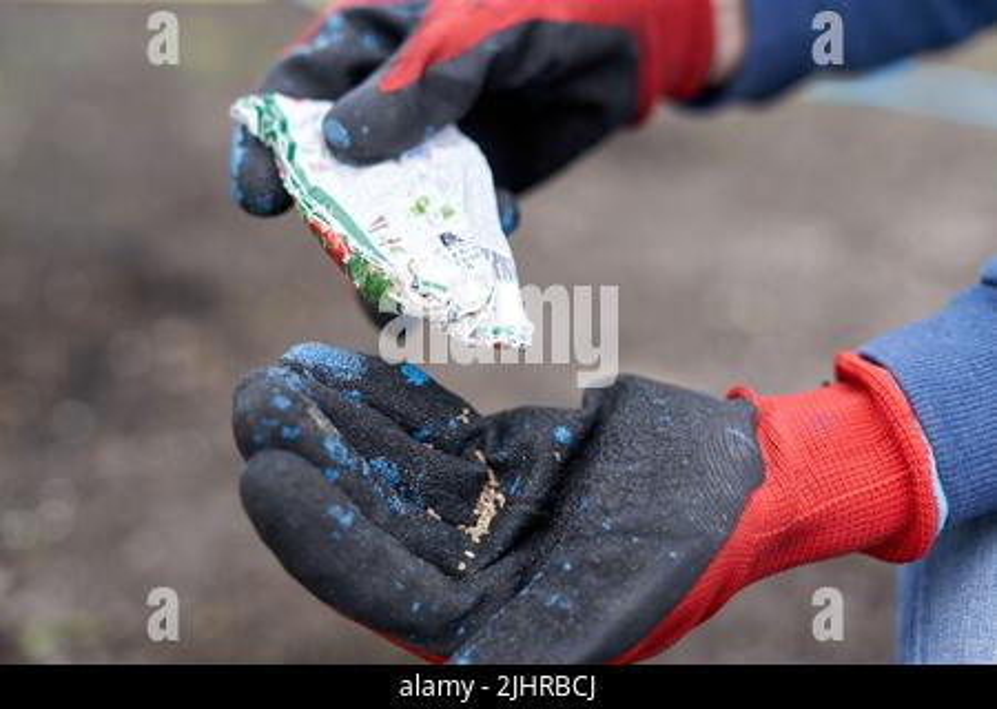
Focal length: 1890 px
Of the spot at <497, 103> and the white paper of packet @ <402, 222>, which has the smaller depth? Format: JSON
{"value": "white paper of packet @ <402, 222>"}
For this image, determine the depth of the black and red glove @ <568, 499>. In centimeters, please. Format: JSON
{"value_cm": 51.4}
what is distance between the black and red glove @ <568, 499> and the spot at <867, 371>
In centimeters, please. Format: JSON
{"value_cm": 9.5}
How far is the spot at <867, 371> from me, looking through this camera? In centimeters, please. Format: JSON
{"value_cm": 53.6}
I need to know if the spot at <360, 599> is closer than 20 cm to the camera. Format: JSON
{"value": false}
camera to the spot at <639, 506> distance pls
In centimeters, please. Format: JSON
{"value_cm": 49.8}
